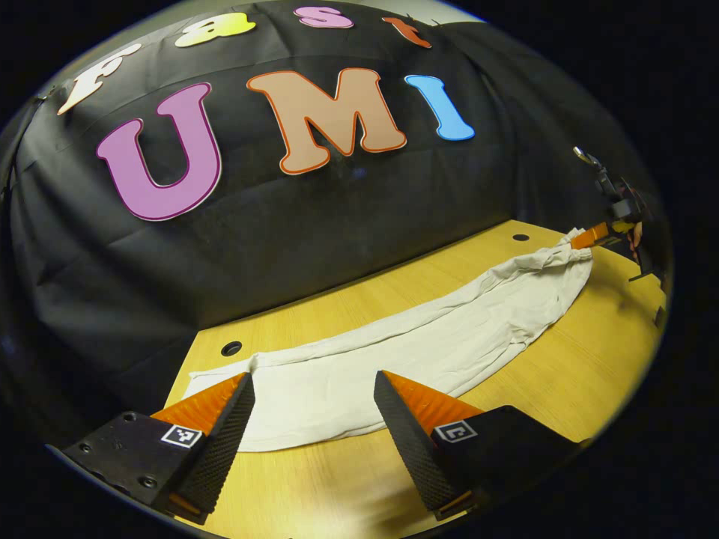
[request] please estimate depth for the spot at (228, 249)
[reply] ~18.2 in
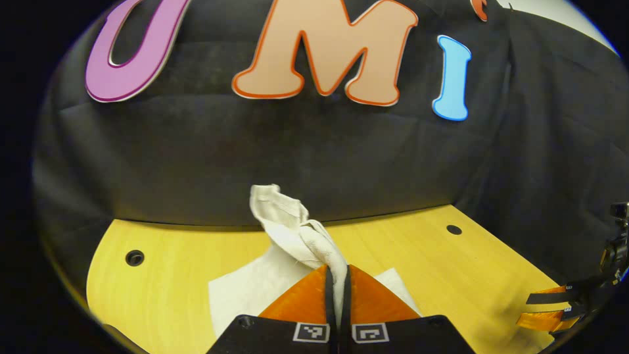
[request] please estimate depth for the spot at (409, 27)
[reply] ~12.4 in
